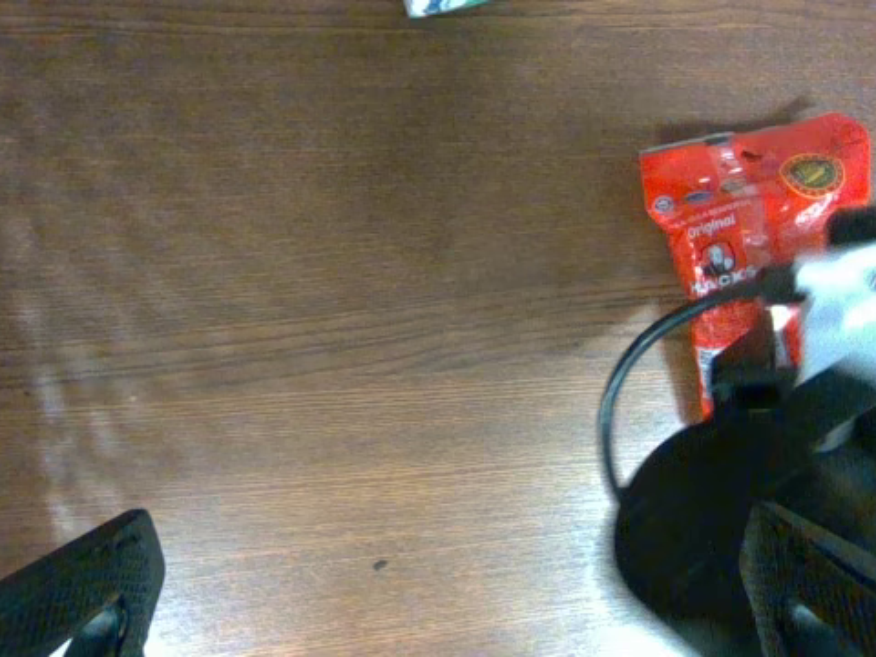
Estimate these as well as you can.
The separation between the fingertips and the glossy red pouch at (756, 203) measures 25.3 centimeters.
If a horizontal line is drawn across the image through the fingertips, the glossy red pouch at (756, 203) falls above it.
